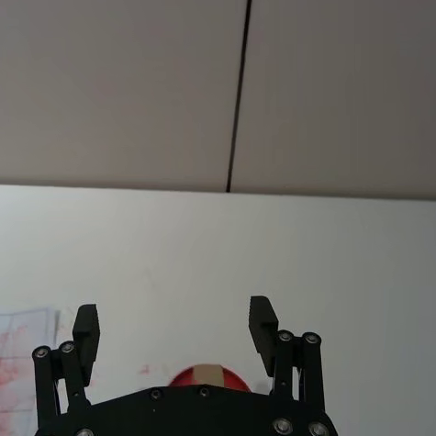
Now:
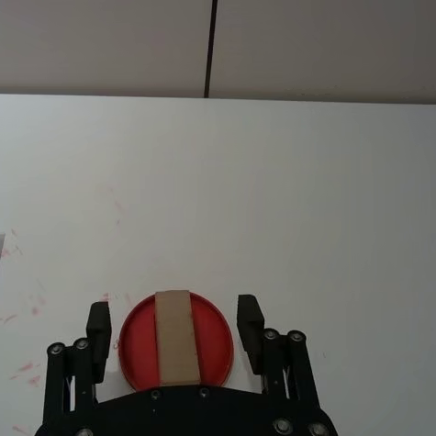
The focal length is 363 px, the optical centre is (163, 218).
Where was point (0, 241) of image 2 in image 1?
[57, 317]
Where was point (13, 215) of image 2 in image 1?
[67, 293]
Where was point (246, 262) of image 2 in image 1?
hidden
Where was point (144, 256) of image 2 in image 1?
[179, 332]
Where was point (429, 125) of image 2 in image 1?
[422, 217]
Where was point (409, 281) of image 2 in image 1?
[414, 359]
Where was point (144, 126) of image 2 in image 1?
[176, 216]
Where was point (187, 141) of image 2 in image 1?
[213, 230]
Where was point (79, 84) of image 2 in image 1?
[121, 180]
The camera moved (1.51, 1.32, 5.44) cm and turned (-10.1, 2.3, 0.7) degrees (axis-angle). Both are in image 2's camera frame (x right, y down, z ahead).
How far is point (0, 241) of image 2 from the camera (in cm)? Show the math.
In image 1: (57, 317)
Lens distortion: small
Corrected for the turn = (57, 317) rotated by (10.1, -2.3, -0.7) degrees = (45, 253)
Parallax in x = 45 − 0 = 45 px
Pixels from centre = 45 − 163 = -118 px
Depth = (focal length × move right − pixels from centre × move ahead) / parallax = (363 × 1.51 − (-118) × 5.44) / 45 = (548.13 − (-641.92)) / 45 = 1190.05 / 45 = 26.4 cm
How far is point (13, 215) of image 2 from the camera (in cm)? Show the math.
In image 1: (67, 293)
Lens distortion: small
Corrected for the turn = (67, 293) rotated by (10.1, -2.3, -0.7) degrees = (54, 230)
Parallax in x = 54 − 13 = 41 px
Pixels from centre = 54 − 163 = -109 px
Depth = (focal length × move right − pixels from centre × move ahead) / parallax = (363 × 1.51 − (-109) × 5.44) / 41 = (548.13 − (-592.96)) / 41 = 1141.09 / 41 = 27.8 cm
